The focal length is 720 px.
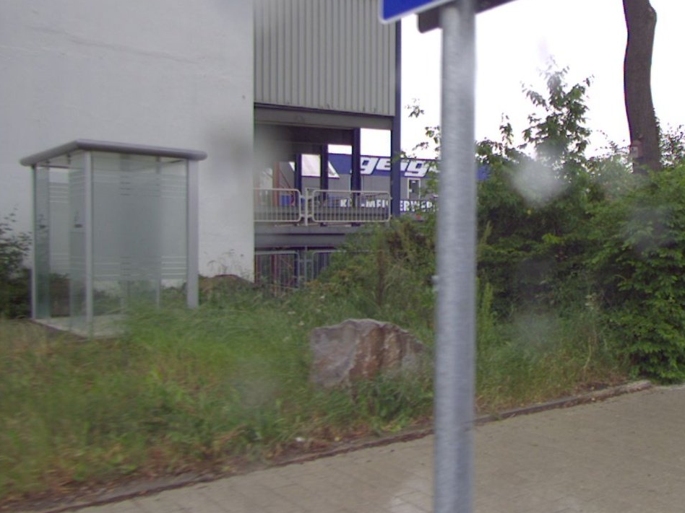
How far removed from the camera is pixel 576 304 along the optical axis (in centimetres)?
858

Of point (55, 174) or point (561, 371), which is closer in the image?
point (561, 371)

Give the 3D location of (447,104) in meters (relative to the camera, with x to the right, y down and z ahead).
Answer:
(0.40, -0.55, 2.67)

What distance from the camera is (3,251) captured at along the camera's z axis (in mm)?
11293

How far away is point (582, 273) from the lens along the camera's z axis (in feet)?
29.4

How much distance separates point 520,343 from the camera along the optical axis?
741 cm

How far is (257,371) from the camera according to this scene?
610cm

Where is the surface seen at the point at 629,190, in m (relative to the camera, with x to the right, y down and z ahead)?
(3.55, -0.79, 8.56)

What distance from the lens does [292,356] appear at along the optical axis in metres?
5.93

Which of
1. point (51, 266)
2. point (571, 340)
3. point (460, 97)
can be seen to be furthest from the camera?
point (51, 266)

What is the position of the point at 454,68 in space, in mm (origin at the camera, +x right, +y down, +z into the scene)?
(412, -663, 2611)

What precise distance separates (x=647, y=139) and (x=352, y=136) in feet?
34.9

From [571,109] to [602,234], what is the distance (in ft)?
5.40

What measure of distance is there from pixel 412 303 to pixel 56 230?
249 inches

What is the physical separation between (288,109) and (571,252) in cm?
975

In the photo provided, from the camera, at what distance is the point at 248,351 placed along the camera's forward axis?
7182 mm

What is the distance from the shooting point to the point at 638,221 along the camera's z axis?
7853mm

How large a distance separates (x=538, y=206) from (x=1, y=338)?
21.2 feet

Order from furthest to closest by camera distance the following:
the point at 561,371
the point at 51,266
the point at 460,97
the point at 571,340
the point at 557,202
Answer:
the point at 51,266, the point at 557,202, the point at 571,340, the point at 561,371, the point at 460,97

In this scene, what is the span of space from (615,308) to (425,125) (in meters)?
6.21

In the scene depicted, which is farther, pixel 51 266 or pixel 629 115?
pixel 629 115

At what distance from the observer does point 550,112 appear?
9813mm

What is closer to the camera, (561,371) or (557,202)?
(561,371)
